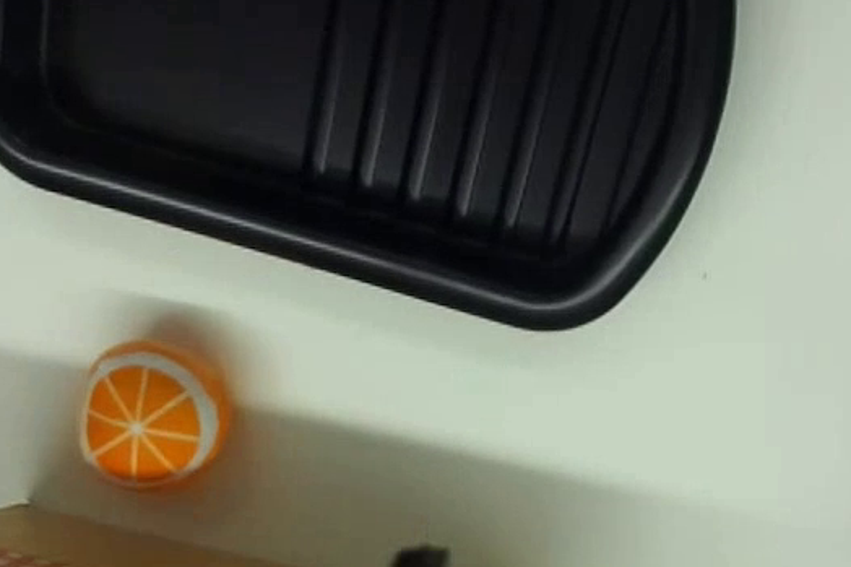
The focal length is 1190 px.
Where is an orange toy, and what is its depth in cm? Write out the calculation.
Pixel: (151, 431)
Opposite edges: (130, 488), (176, 349)
Span in the image = sqrt((176 - 130)^2 + (488 - 349)^2) = 146 px
Actual span: about 5.2 cm
Distance from the camera = focal length * actual span / span in the image = 1190 * 5.2 / 146 = 42.4 cm
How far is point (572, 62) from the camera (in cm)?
38.7
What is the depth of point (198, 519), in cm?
47.9
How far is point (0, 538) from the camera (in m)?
0.444
